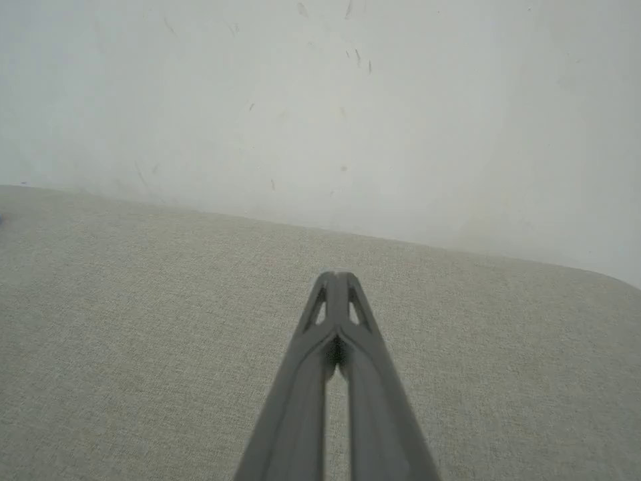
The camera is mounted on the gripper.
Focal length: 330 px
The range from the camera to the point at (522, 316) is 321 millimetres.
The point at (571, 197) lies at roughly 479 millimetres from the camera.
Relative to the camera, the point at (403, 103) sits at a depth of 462 millimetres.
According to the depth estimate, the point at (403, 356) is 267 millimetres from the camera.
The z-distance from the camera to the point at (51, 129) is 630 millimetres.
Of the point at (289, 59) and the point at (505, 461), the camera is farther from the point at (289, 59).
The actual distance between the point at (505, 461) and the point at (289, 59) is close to 504 millimetres.
